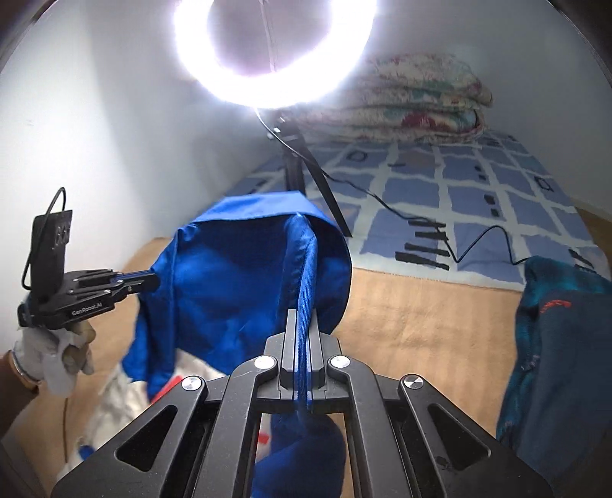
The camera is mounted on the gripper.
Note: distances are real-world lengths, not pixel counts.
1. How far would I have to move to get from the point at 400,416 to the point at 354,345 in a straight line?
roughly 15.8cm
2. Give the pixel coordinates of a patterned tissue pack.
not found
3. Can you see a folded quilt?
yes
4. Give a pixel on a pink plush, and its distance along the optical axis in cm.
no pink plush in view
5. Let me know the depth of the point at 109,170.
roughly 28.8cm
